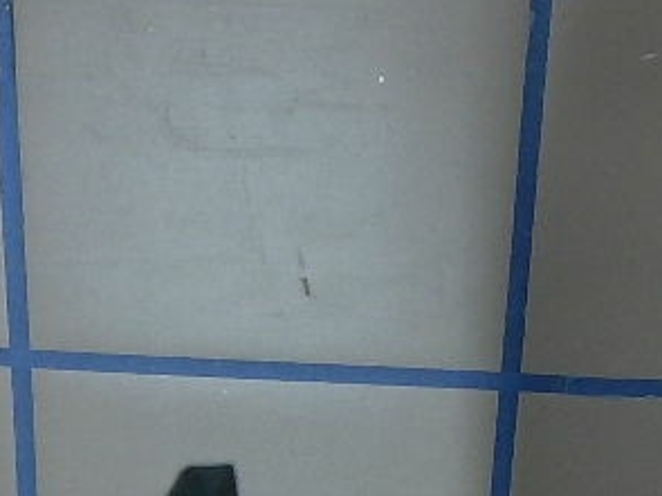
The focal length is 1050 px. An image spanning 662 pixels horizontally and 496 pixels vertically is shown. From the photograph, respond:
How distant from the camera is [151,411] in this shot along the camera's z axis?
0.541 meters

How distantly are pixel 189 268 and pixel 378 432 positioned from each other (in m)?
0.124

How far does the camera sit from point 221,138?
1.630ft

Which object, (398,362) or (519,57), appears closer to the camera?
(519,57)

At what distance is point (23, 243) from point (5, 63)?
0.278 ft

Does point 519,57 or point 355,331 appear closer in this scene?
point 519,57

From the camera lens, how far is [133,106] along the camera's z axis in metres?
0.497

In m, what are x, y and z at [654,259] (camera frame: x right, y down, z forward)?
(0.155, 0.006, 0.490)

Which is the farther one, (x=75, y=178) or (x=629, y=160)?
(x=75, y=178)

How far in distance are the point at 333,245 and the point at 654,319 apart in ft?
0.526

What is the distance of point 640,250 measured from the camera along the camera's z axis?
49.0 cm

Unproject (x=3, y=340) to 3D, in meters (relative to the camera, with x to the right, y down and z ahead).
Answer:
(-0.157, 0.044, 0.538)

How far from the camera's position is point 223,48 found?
484mm

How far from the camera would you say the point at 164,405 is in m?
0.539

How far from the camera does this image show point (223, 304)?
0.521 metres

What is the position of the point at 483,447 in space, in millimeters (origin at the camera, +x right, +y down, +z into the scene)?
(77, 101, 528)

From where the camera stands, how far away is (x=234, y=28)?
18.95 inches

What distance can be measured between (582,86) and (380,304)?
0.142 metres

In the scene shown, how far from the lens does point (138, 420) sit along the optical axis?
543mm

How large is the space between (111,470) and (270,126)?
196 mm

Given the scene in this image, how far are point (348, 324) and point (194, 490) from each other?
379mm
